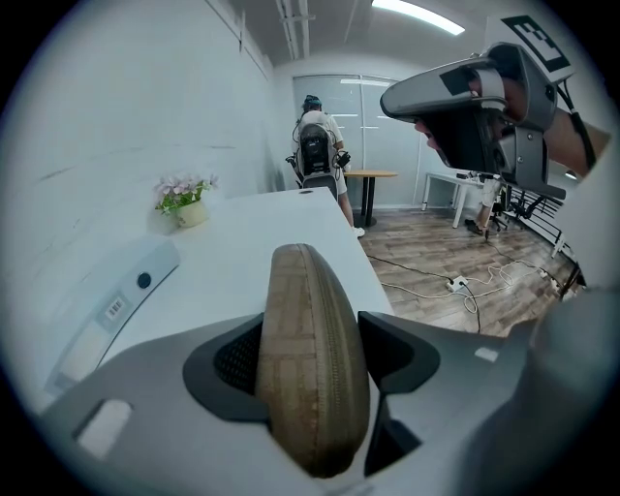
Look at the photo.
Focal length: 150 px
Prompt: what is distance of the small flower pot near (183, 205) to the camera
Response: 0.388 meters from the camera.

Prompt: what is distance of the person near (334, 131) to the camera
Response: 1.109 meters from the camera.

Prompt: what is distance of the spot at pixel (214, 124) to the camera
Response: 0.570 meters from the camera.

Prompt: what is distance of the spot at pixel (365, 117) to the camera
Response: 1.776 meters from the camera.

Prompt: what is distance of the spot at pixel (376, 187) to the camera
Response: 2.356 meters from the camera.

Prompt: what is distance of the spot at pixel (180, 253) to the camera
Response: 0.273 meters from the camera.

